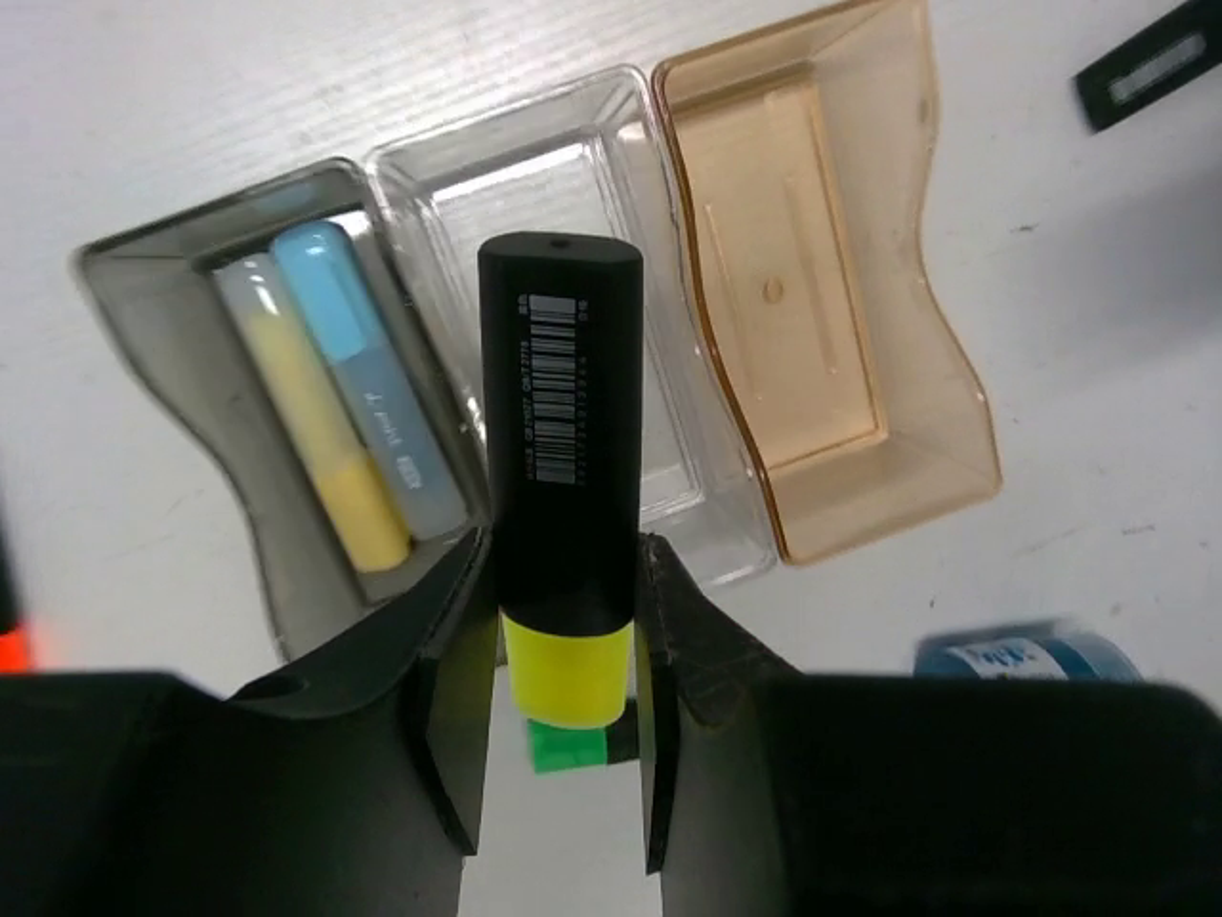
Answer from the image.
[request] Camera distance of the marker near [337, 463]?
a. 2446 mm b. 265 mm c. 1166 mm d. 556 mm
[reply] b.
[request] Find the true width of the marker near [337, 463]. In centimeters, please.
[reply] 2.1 cm
